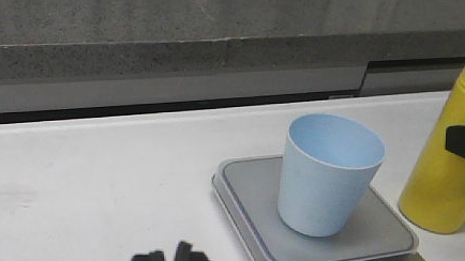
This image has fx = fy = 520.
Q1. Which of the two gets the smaller horizontal pixel coordinate, the cup or the bottle near <444, 188>?
A1. the cup

Q2. From the camera's view, which of left or right makes the statement 'the cup lies to the ___ of the bottle near <444, 188>' true?
A2. left

